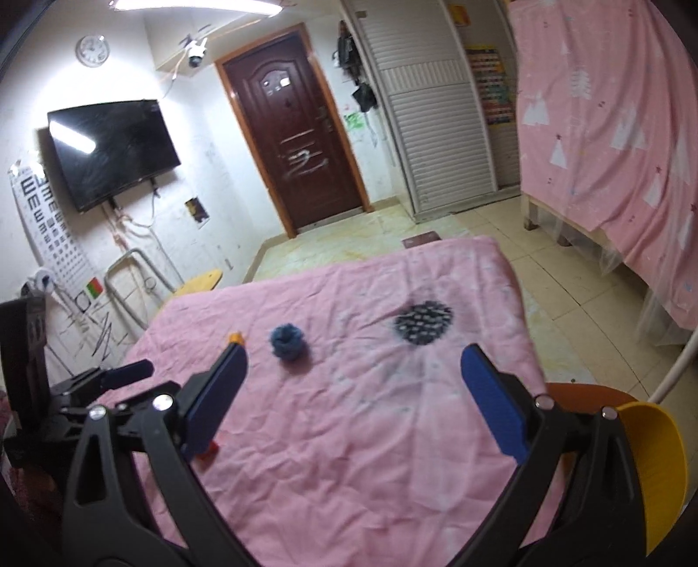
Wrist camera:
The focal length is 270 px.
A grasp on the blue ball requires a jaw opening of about 1.2 inches.
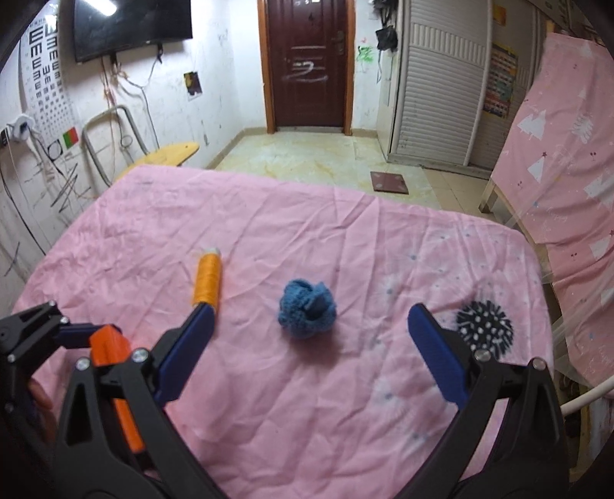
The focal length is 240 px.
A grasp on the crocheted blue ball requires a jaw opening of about 1.2 inches.
